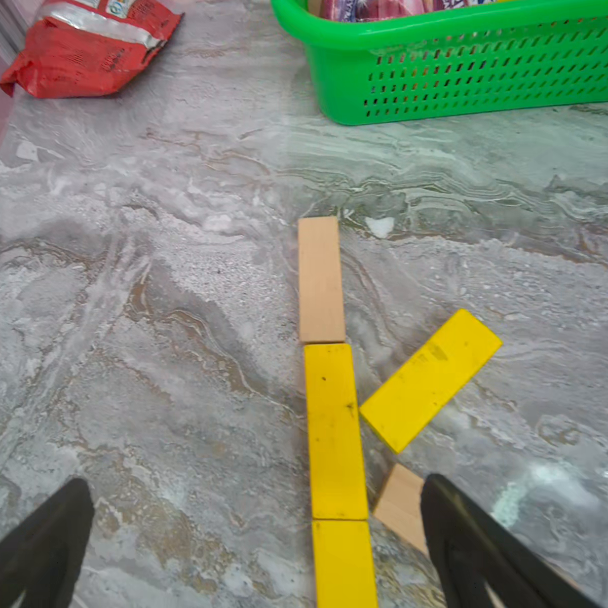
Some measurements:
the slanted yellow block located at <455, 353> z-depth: 20.3 cm
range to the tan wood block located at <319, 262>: 23.9 cm
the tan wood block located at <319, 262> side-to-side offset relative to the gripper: right: 4.4 cm
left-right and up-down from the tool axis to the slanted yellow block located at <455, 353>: right: 11.8 cm, down: 3.1 cm
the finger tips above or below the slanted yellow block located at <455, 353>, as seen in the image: below
